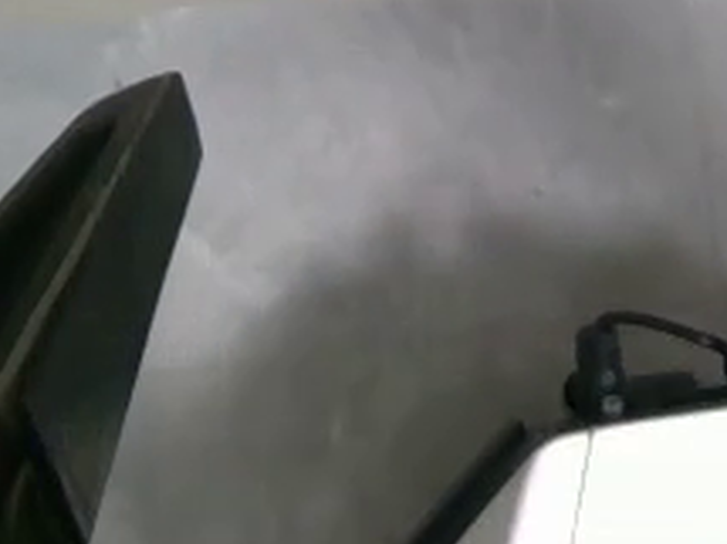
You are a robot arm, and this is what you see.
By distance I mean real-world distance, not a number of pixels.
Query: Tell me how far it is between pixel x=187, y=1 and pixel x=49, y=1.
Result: approx. 78 millimeters
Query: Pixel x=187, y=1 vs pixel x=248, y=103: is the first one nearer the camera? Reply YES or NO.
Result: YES
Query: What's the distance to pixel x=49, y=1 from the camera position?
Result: approx. 636 millimeters
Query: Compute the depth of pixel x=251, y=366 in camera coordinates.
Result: approx. 783 millimeters
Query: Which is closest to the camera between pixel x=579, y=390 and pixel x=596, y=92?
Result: pixel x=579, y=390
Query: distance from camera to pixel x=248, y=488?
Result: approx. 779 millimeters
